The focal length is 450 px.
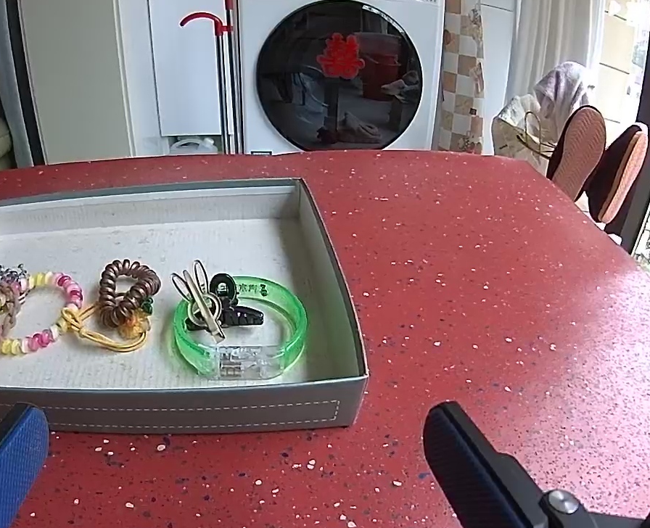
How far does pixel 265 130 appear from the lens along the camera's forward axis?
1.29 meters

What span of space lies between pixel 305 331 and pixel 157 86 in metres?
1.24

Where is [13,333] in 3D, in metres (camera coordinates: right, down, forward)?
(-0.190, 0.043, 0.224)

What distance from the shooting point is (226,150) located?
118.0cm

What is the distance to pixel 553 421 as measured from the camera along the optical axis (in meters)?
0.21

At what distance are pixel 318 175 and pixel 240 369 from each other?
27.7 cm

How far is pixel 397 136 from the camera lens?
134.4 centimetres

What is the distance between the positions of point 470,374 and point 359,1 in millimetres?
1169

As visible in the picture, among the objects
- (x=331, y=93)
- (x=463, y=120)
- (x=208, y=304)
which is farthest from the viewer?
(x=463, y=120)

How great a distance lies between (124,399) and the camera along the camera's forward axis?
0.17m

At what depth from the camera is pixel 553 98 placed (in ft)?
2.97

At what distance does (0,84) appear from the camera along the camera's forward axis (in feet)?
2.84

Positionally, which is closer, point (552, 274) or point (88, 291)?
point (88, 291)

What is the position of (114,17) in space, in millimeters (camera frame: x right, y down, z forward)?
(-444, -570, 817)

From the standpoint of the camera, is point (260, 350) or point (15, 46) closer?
point (260, 350)

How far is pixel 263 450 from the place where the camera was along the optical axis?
19.1cm

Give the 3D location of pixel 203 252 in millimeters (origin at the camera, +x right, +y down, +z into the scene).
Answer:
(-88, -8, 315)

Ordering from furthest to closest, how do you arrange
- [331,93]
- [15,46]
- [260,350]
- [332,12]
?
[331,93] > [332,12] > [15,46] > [260,350]

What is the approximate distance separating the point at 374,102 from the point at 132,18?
2.380 feet

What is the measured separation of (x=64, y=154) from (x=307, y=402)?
1.09m

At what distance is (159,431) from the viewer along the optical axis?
0.19 metres

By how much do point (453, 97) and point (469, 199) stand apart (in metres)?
1.06

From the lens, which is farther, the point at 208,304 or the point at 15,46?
the point at 15,46
